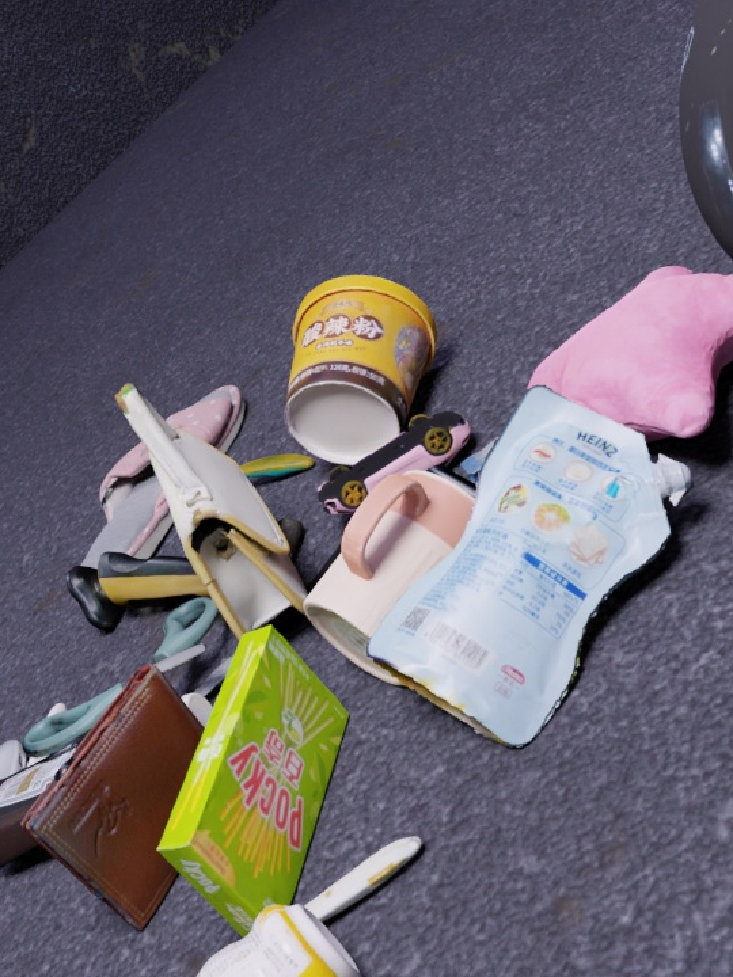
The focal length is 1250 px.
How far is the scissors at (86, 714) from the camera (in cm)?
90.9
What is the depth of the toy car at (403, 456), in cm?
91.4
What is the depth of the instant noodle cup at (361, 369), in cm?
100.0
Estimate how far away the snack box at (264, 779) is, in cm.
69.7
